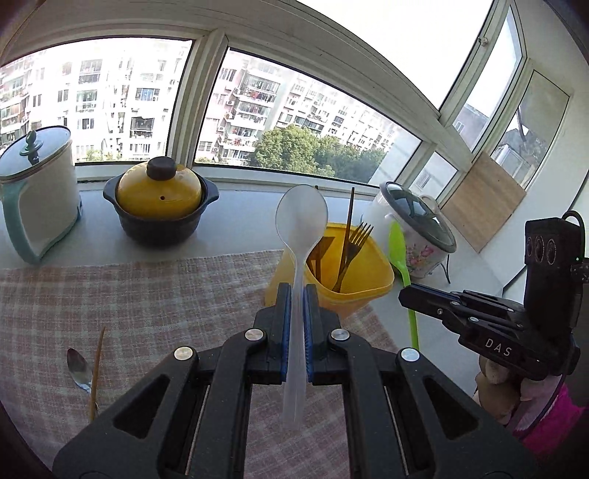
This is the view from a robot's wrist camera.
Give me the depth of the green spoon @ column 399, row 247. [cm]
18.1 cm

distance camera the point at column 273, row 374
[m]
0.066 m

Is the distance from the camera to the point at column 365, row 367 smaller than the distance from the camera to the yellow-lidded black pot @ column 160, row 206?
yep

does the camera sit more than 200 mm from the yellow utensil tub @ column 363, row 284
yep

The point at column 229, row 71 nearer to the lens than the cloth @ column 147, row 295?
nope

